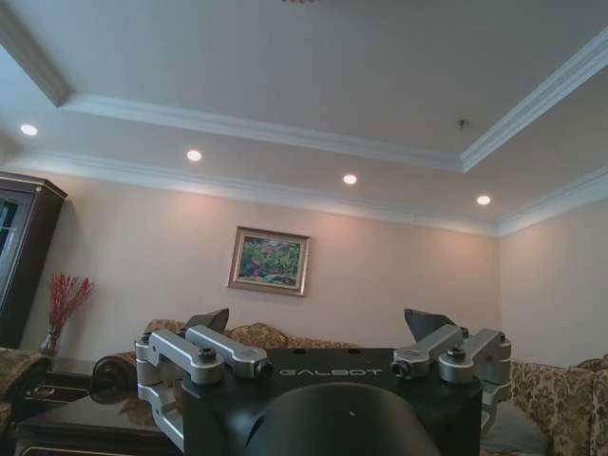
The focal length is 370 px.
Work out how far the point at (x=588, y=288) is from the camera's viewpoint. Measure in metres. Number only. 3.11
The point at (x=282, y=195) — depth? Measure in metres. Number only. 4.22
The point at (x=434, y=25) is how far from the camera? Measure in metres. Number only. 2.05
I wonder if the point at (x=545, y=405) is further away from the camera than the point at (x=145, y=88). Nope.
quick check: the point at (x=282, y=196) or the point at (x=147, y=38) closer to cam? point at (x=147, y=38)
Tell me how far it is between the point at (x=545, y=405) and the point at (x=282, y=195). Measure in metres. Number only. 2.98
